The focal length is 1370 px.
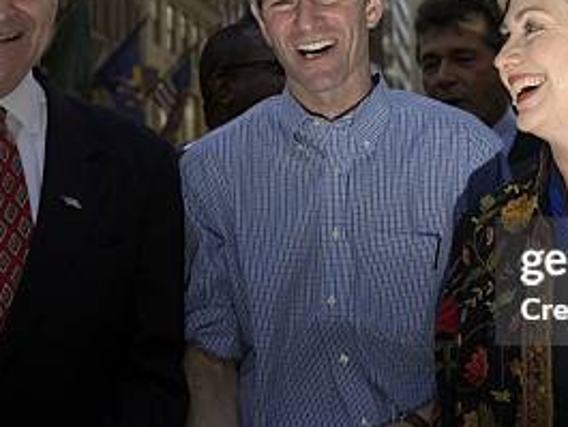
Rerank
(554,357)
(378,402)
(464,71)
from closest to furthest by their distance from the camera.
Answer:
(554,357), (378,402), (464,71)

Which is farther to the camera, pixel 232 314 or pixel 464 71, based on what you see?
pixel 464 71

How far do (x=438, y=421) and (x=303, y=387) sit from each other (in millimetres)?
463

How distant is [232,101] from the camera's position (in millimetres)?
6245

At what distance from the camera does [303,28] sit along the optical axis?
365 centimetres

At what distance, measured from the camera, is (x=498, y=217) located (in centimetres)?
320

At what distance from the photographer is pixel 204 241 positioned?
3.68 m

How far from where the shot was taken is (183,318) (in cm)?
336

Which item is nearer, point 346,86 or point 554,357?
point 554,357

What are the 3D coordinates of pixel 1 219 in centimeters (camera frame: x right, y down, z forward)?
(-66, 1, 327)

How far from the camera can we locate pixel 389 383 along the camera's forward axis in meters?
3.56

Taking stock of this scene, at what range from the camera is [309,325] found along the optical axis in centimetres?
359

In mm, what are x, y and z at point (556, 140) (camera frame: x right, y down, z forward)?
(658, -175, 3288)

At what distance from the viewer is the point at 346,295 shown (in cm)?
359

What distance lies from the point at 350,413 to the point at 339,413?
0.03m

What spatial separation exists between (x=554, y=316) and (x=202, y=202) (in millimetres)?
1101

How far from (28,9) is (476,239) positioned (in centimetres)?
124

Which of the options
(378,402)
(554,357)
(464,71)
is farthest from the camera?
(464,71)

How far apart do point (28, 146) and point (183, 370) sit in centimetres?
67

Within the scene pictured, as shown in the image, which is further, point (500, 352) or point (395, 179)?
point (395, 179)

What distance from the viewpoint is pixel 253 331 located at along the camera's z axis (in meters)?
3.61

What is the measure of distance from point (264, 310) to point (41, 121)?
75 centimetres

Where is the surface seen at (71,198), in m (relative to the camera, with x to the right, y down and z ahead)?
(-0.50, -0.04, 3.28)
